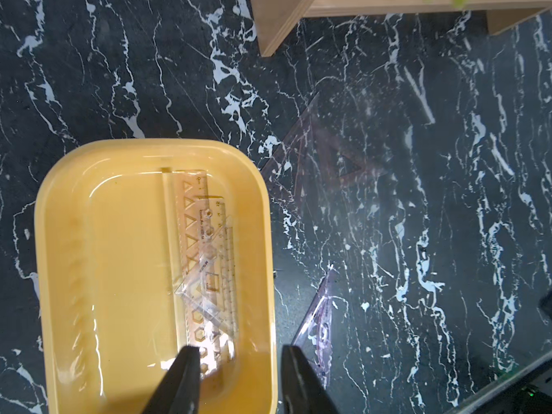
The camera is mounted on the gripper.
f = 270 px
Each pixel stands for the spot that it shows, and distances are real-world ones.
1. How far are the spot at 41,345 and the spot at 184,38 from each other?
11.4 inches
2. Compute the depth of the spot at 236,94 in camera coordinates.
11.0 inches
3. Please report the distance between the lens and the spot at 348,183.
13.2 inches
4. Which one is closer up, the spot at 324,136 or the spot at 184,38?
The spot at 184,38
